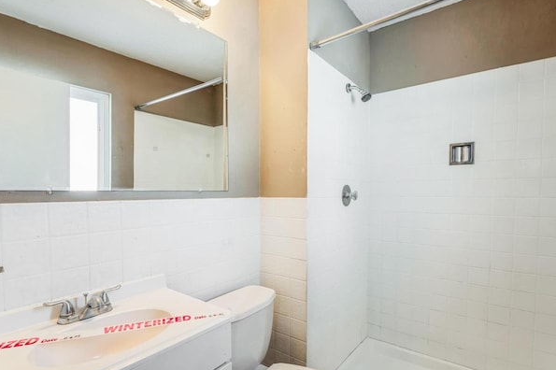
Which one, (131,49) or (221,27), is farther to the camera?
(221,27)

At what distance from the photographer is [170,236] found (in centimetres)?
127

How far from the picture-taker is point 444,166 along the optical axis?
192 centimetres

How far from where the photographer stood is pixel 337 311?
1804mm

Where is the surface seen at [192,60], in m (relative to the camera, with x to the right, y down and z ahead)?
(-0.41, -0.61, 1.40)

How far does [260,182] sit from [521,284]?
66.1 inches

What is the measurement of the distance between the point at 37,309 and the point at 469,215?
2223 mm

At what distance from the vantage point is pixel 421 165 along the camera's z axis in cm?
201

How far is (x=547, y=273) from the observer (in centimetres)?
161

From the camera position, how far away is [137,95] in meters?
1.19

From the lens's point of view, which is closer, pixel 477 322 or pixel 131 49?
pixel 131 49

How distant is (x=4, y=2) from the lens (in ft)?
2.88

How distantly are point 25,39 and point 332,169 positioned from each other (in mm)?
1461

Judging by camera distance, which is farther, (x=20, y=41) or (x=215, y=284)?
(x=215, y=284)

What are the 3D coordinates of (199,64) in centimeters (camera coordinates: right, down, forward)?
(-39, -60, 142)

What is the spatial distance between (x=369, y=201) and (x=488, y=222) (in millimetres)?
764

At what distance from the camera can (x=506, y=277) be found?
172cm

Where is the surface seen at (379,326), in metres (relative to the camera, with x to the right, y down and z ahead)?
(0.79, 1.10, 2.18)

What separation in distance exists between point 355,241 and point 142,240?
1437 millimetres

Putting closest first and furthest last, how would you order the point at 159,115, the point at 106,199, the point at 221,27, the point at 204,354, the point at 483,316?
the point at 204,354, the point at 106,199, the point at 159,115, the point at 221,27, the point at 483,316

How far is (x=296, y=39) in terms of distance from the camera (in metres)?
1.57

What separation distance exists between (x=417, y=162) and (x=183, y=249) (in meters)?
1.67

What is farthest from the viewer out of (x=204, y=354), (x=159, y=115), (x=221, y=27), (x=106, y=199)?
(x=221, y=27)
